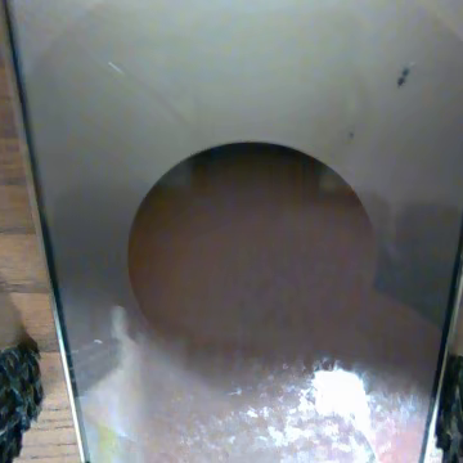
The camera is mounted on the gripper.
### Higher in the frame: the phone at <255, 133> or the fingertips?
the phone at <255, 133>

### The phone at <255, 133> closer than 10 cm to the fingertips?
yes

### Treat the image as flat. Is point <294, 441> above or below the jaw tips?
below

